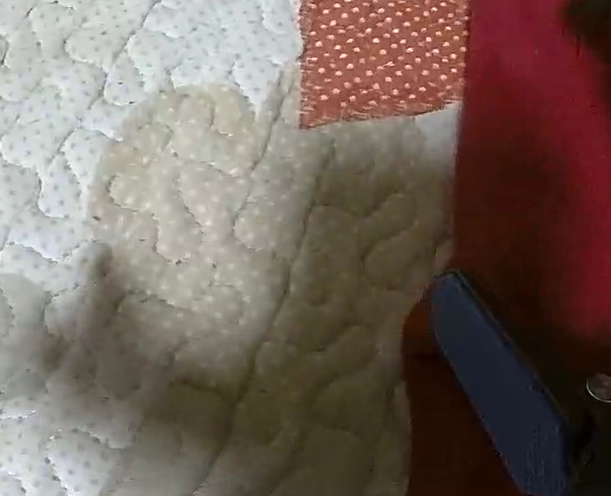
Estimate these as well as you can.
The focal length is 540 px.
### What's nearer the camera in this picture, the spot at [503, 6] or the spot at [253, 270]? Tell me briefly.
It looks like the spot at [253, 270] is nearer.

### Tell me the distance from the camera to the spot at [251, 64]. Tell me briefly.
Roughly 0.184 metres.

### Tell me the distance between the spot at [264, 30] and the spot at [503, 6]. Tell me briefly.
~0.097 metres

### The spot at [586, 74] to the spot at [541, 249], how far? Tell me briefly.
About 0.072 metres.

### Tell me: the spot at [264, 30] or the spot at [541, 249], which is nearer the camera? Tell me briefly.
The spot at [541, 249] is closest.

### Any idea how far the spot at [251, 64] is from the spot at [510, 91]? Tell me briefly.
They're about 0.095 metres apart.

